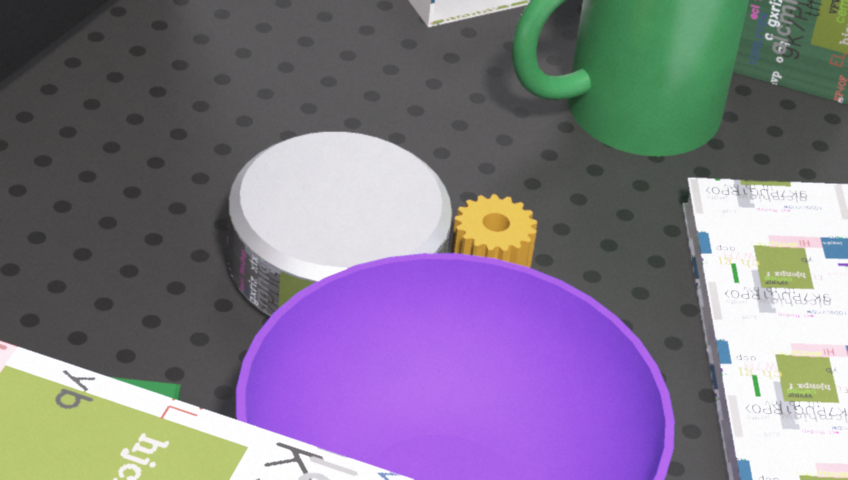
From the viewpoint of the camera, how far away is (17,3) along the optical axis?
86.6 cm

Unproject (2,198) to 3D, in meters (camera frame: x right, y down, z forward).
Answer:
(-0.167, -0.016, 0.888)

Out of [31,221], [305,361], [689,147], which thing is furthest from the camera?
[689,147]

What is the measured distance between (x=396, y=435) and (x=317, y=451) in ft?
0.900

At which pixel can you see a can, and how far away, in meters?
[329,212], 0.846 meters

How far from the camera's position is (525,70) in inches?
35.80

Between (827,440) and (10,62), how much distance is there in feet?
1.193

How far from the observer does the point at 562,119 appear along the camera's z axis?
95.3 cm

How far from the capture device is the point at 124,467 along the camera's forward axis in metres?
0.526

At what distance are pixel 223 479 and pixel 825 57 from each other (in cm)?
50.7

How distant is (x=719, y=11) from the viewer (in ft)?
2.932

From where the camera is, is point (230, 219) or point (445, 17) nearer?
point (230, 219)

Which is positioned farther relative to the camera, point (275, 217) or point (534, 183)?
point (534, 183)

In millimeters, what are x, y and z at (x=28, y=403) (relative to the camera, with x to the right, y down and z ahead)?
(-95, 39, 538)

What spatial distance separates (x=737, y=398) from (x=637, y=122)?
15.4 centimetres

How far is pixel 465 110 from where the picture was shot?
952 millimetres

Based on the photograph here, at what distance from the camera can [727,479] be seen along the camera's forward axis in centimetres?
81.2

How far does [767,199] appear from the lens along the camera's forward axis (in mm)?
903
